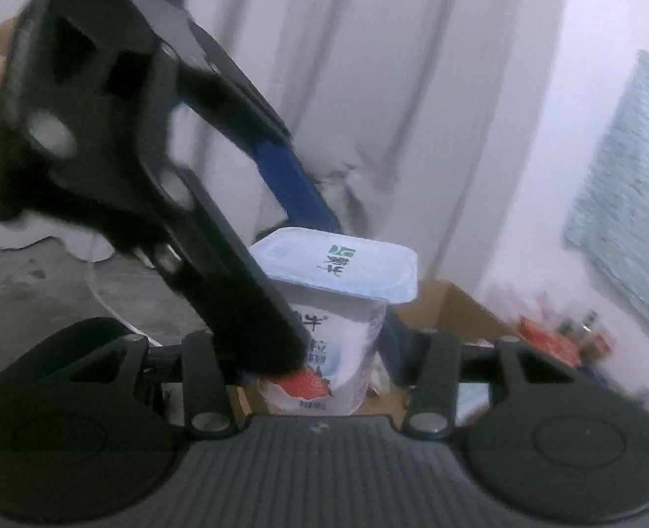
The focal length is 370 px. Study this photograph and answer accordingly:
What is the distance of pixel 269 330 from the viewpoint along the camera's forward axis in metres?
0.097

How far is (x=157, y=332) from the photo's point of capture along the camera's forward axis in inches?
40.83

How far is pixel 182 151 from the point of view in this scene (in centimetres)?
104.6

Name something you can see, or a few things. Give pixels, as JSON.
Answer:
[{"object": "grey curtain", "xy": [339, 73]}]

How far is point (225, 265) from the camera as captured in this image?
0.087m

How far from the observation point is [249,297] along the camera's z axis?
92 millimetres

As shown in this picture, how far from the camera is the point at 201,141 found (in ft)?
3.474

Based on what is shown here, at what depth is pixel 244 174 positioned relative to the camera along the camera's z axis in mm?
1165

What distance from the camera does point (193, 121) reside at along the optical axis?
1010 millimetres
